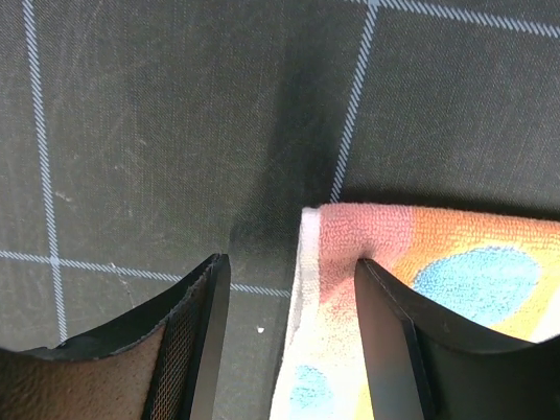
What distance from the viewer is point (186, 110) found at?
0.14 m

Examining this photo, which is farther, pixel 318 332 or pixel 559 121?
pixel 318 332

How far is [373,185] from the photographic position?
14.4 cm

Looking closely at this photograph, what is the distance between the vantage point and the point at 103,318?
177mm

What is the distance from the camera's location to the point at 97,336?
0.08 m

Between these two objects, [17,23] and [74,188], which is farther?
[74,188]

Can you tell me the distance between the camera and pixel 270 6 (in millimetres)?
125

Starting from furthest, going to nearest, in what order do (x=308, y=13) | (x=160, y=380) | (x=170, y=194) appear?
(x=170, y=194) > (x=308, y=13) > (x=160, y=380)

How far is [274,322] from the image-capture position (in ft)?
0.56

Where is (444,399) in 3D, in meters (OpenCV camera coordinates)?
(0.026, 0.030, 0.062)

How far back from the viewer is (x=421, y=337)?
0.08 m

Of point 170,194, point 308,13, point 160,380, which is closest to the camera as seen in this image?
point 160,380

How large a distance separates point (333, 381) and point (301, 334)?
3.0 centimetres

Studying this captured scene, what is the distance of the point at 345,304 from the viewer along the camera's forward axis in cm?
15.6

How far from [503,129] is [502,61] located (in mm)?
22

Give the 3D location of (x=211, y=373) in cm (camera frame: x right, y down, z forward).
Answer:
(-2.0, 4.8, 12.0)

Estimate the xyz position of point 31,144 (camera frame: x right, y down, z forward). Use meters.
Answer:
(-0.087, -0.023, 0.148)

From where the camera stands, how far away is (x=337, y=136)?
0.455ft

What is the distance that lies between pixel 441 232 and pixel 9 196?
0.16 metres

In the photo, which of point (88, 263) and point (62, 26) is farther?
point (88, 263)

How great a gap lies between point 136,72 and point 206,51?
0.080 feet

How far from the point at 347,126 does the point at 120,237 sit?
9.5 centimetres
